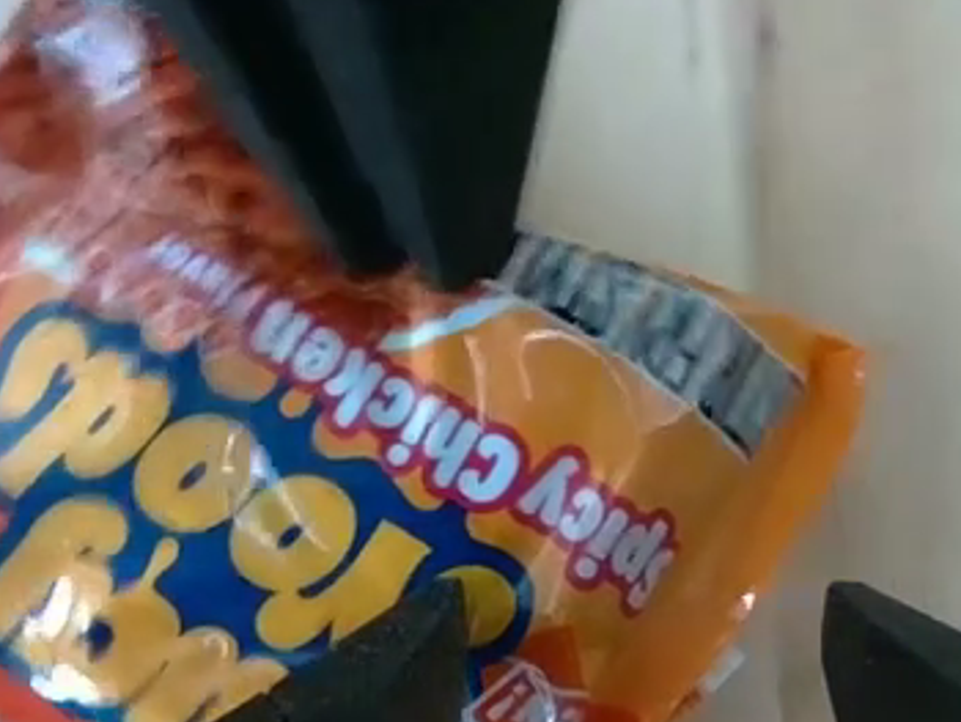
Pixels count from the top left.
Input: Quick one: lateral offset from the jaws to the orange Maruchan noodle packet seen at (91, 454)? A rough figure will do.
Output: 3 in left
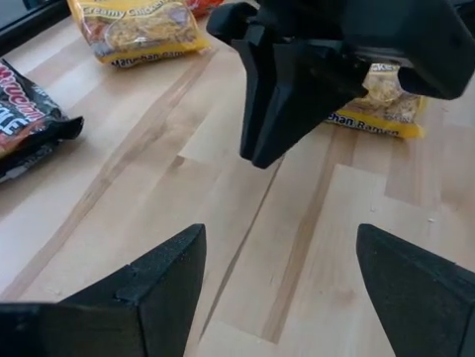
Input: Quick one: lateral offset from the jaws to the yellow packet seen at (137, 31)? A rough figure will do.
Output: 5 in left
